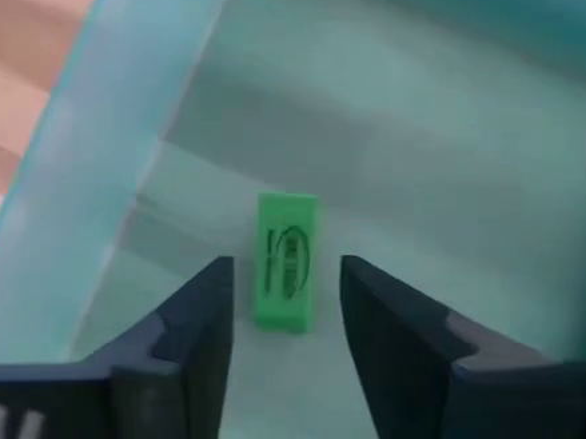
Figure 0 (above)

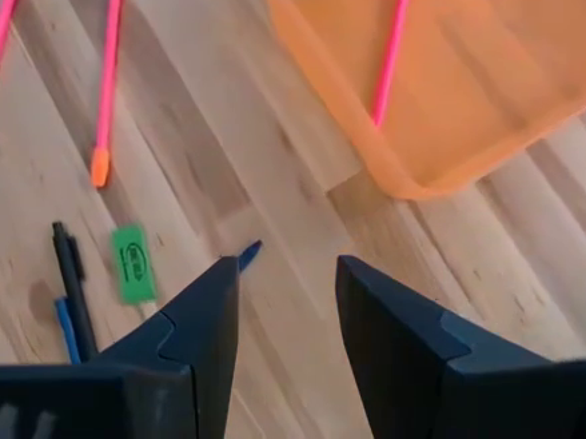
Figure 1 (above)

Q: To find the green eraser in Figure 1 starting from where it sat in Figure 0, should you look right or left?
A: left
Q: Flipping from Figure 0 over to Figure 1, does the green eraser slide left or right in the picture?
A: left
